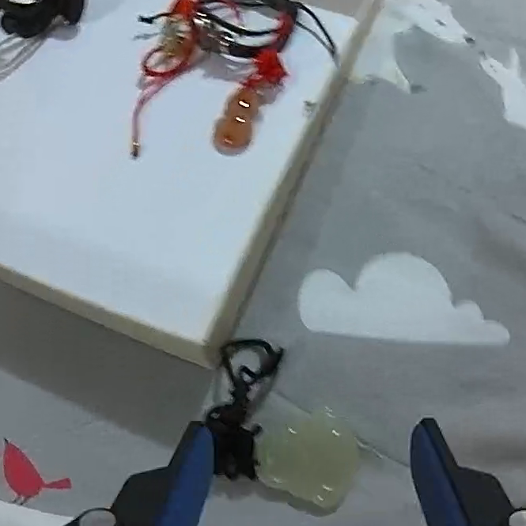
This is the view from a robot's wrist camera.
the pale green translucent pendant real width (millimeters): 35
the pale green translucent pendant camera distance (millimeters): 160
